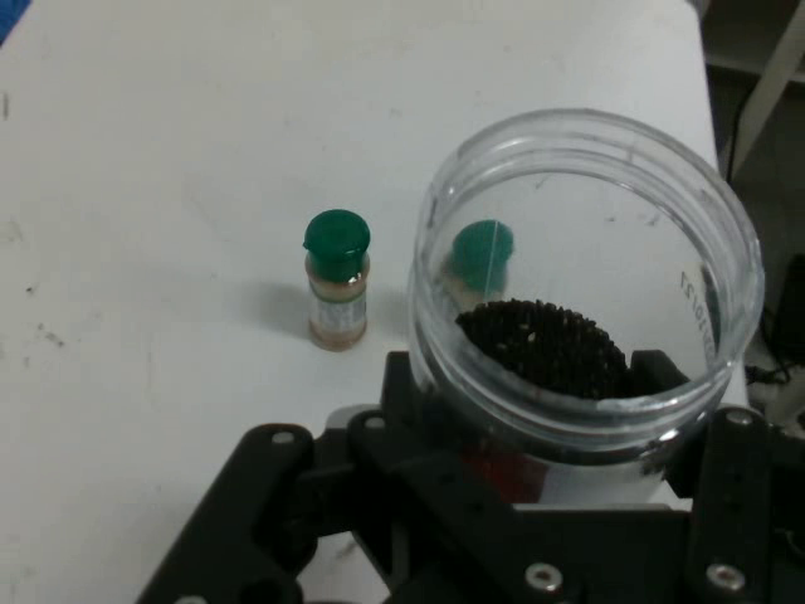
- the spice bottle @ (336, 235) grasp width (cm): 3.3
